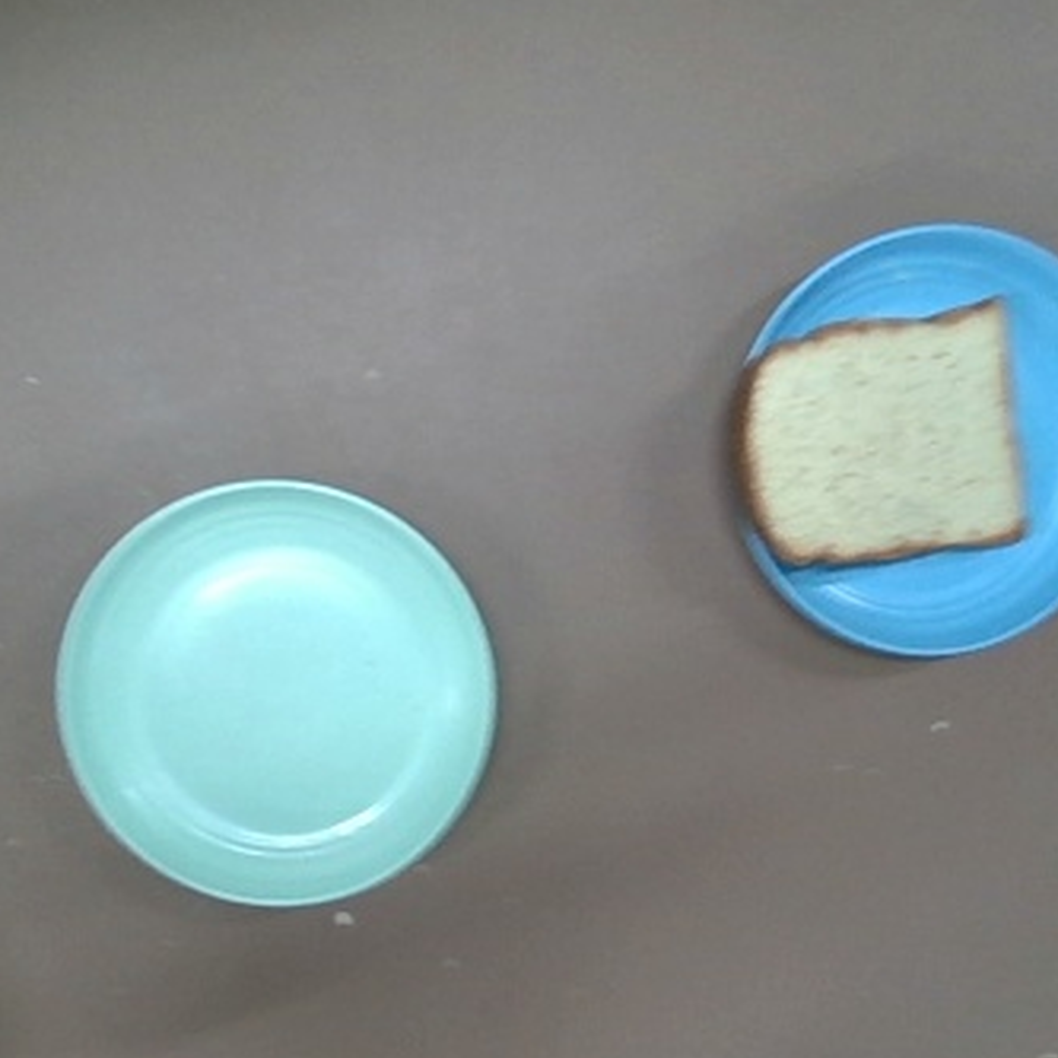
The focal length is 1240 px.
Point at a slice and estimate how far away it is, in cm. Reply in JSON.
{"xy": [878, 452], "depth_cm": 55.9}
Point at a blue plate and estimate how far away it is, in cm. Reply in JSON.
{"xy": [951, 602], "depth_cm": 59.3}
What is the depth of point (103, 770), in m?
0.575
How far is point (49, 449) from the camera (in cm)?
57.0
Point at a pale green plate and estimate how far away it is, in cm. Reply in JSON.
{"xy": [278, 659], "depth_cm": 58.5}
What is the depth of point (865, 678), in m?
0.610
